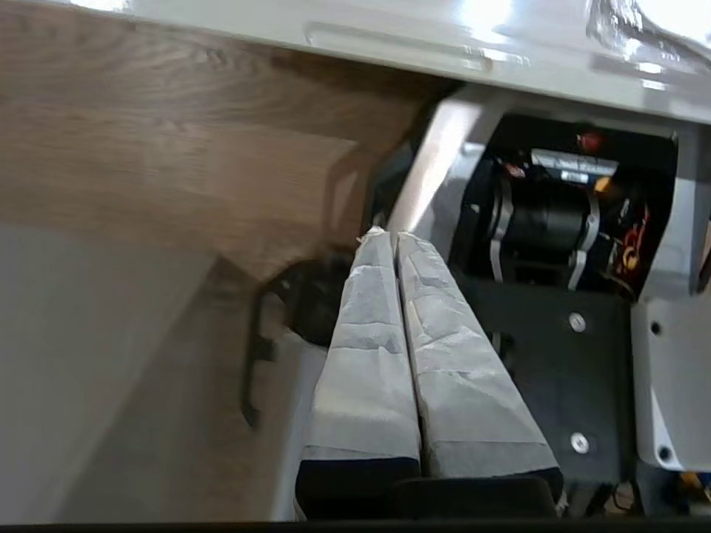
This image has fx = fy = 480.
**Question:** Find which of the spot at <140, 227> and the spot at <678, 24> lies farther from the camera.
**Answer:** The spot at <140, 227>.

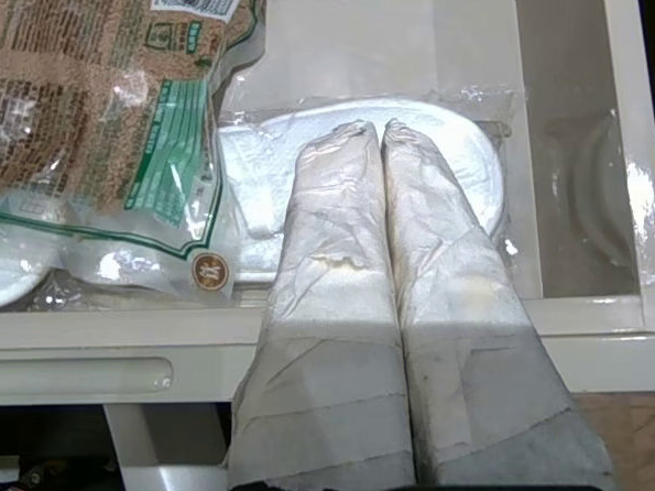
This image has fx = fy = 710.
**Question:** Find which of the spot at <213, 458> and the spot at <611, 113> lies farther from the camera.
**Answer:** The spot at <213, 458>.

